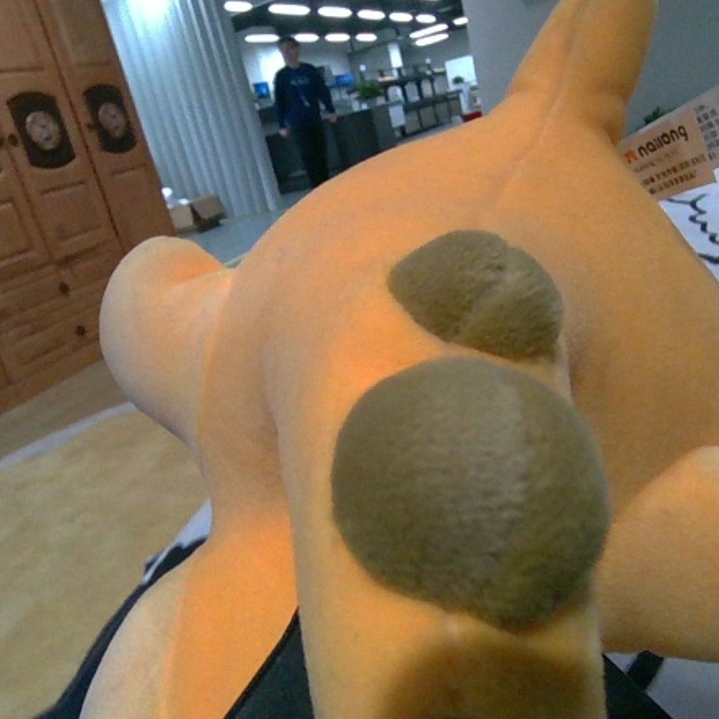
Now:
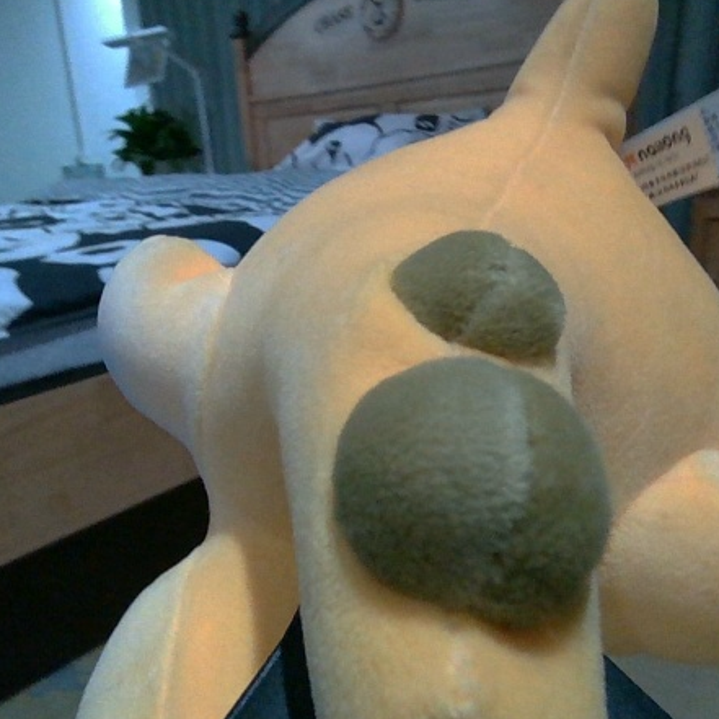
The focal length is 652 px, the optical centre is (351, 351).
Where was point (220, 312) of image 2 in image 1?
moved
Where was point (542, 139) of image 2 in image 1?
moved
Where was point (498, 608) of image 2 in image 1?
on the gripper
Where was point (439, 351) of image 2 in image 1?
moved
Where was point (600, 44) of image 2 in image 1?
moved
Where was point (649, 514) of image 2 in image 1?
moved
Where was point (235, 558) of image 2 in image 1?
moved
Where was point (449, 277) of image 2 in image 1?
moved
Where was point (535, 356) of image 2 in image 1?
on the gripper
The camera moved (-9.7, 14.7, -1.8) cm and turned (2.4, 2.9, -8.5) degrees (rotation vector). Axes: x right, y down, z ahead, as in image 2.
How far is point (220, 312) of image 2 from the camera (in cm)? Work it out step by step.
Same point in image 1: it moved, so can't triangulate
Depth by eye ≈ 13.3 cm
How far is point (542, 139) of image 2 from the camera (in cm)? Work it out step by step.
Same point in image 1: it moved, so can't triangulate
Depth by eye ≈ 14.2 cm
